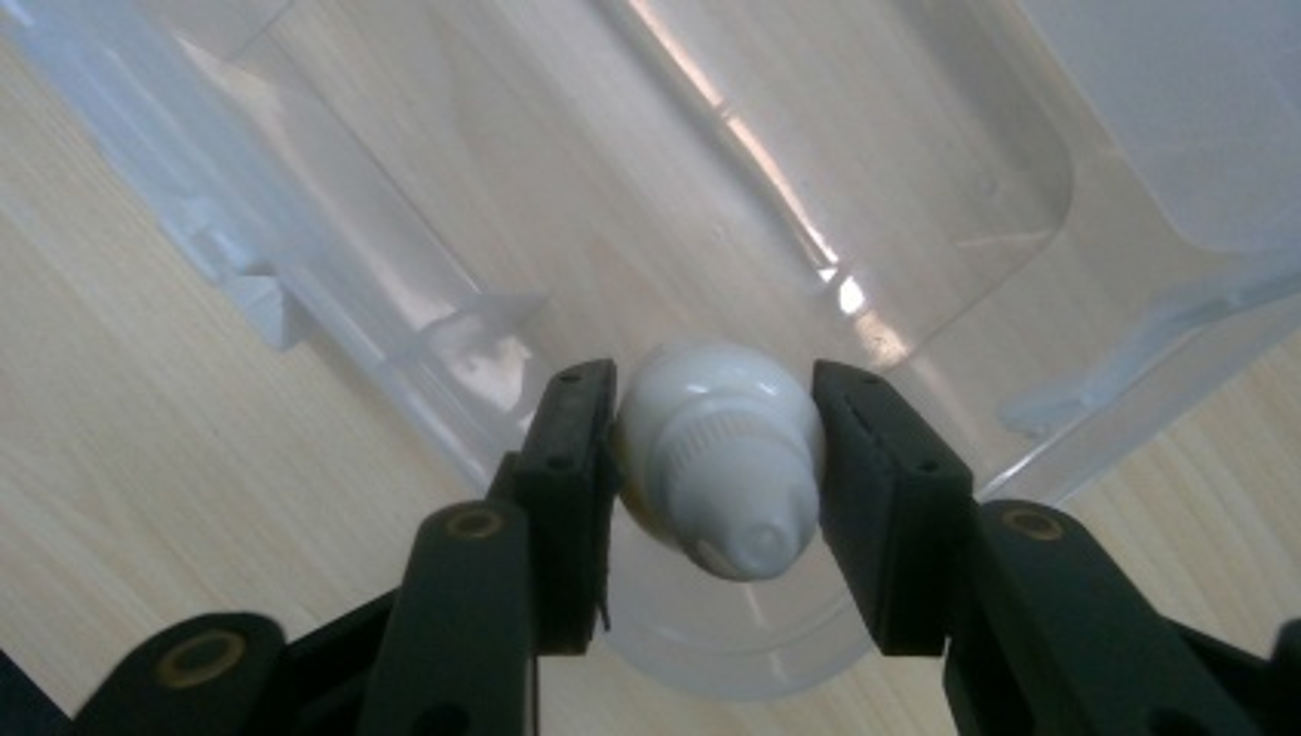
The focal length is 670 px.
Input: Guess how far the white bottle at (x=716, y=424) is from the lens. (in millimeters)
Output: 81 millimeters
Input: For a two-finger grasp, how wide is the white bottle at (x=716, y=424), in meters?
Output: 0.026 meters
